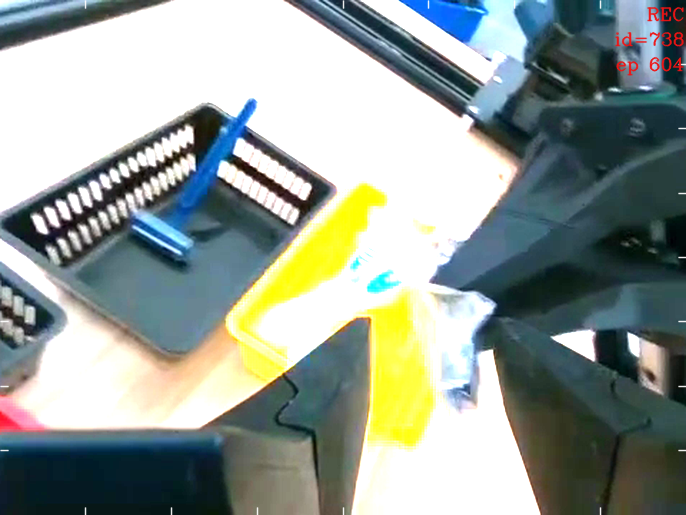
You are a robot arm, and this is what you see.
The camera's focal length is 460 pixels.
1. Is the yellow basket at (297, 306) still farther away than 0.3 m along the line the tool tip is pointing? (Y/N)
N
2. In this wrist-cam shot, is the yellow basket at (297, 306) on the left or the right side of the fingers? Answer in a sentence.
Aligning the TCP with the yellow basket at (297, 306) requires a shift to the left.
